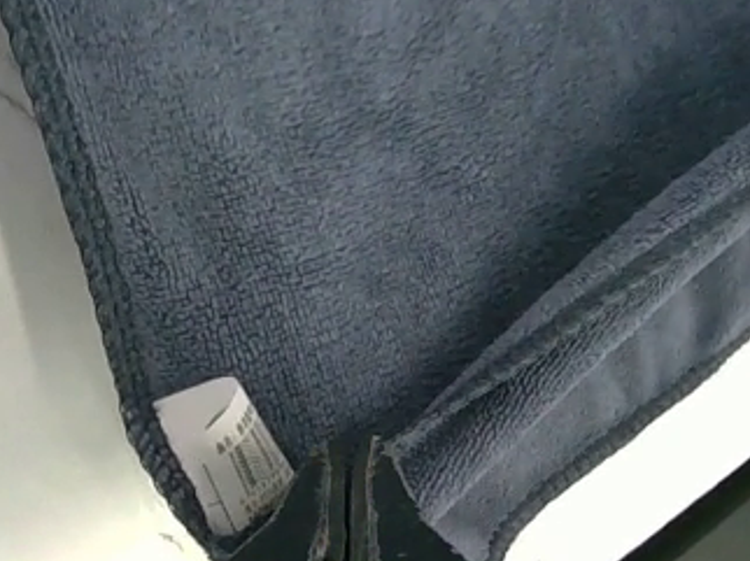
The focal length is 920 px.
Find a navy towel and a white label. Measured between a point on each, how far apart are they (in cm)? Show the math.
Navy towel: at (462, 105), depth ≈ 19.4 cm
White label: at (222, 443), depth ≈ 15.0 cm
Gap across the image ≈ 8.1 cm
Depth gap = 19.4 − 15.0 = 4.4 cm
Total distance = √(gap across the image² + depth gap²) = √(8.1² + 4.4²) = 9.2 cm
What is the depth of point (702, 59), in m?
0.231
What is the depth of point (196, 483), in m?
0.148
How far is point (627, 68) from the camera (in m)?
0.220
